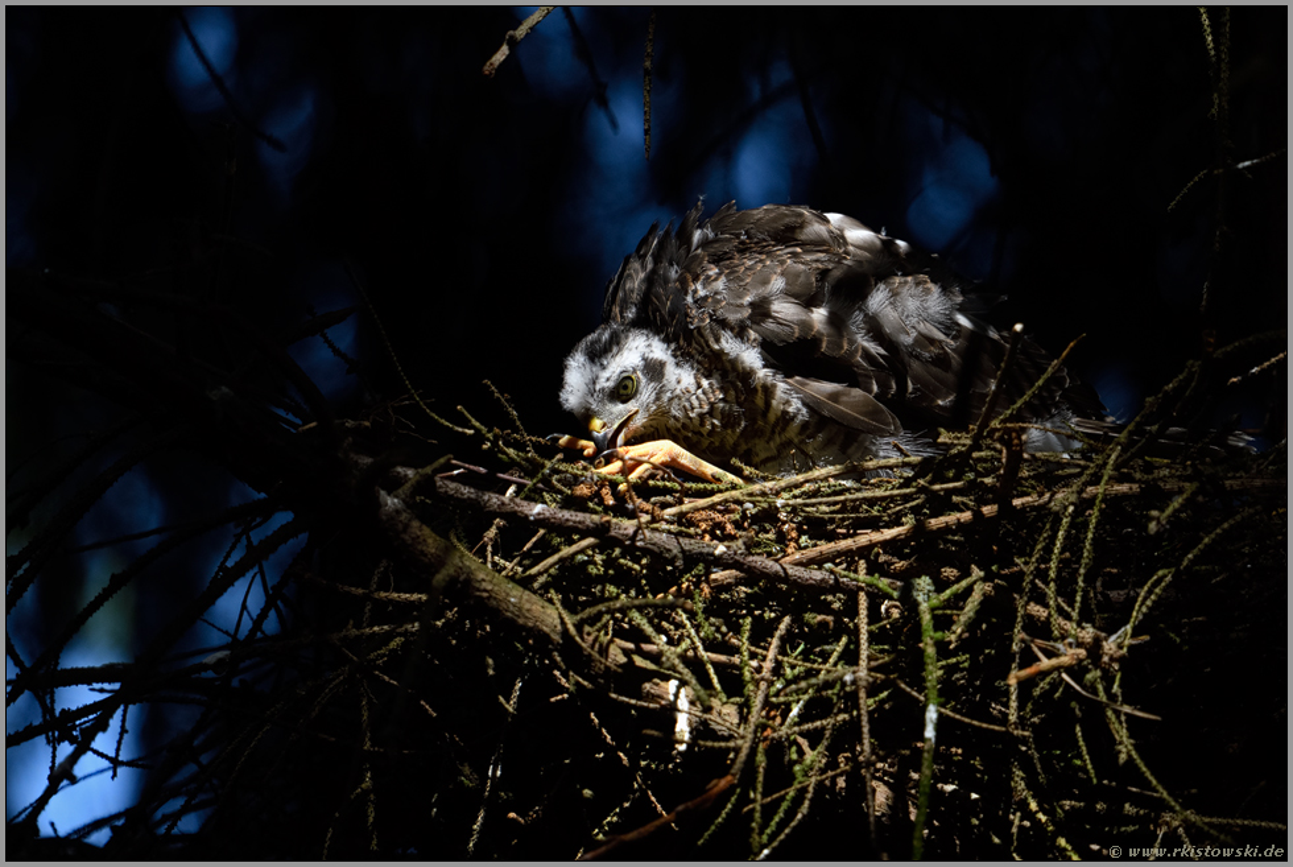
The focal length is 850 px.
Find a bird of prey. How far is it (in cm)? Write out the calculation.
Pixel: (794, 350)
Opposite edges: (577, 346), (1095, 397)
Size in pixels = sqrt((1095 - 577)^2 + (397 - 346)^2) = 521 px
Real size: about 18.0 cm
Distance = focal length * real size / size in pixels = 850 * 18.0 / 521 = 29.4 cm
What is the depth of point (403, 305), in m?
0.301
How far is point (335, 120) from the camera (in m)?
0.297
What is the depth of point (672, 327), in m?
0.311
